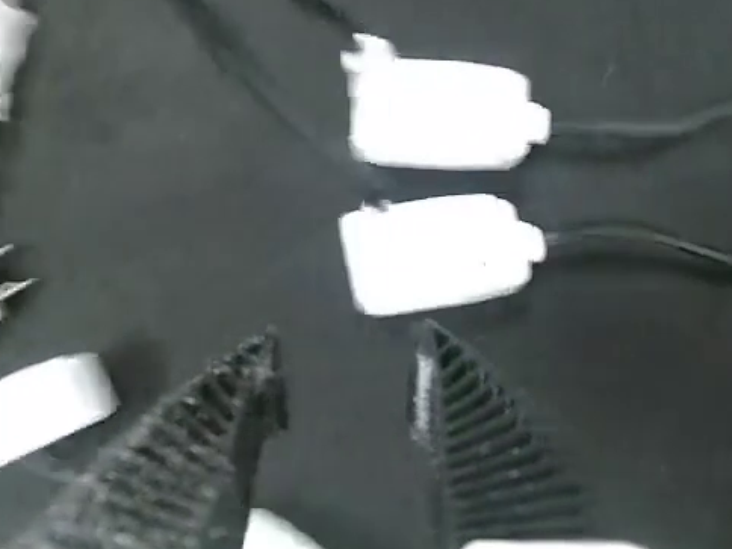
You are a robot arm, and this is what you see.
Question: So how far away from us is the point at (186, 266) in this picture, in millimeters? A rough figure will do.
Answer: 219

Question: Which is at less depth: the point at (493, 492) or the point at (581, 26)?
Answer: point at (493, 492)

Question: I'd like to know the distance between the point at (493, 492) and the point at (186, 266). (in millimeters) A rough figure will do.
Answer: 151

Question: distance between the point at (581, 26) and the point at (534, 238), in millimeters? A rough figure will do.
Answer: 76

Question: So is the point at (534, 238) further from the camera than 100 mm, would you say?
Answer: Yes.

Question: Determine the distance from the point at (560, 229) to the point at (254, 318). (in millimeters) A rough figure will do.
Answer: 104

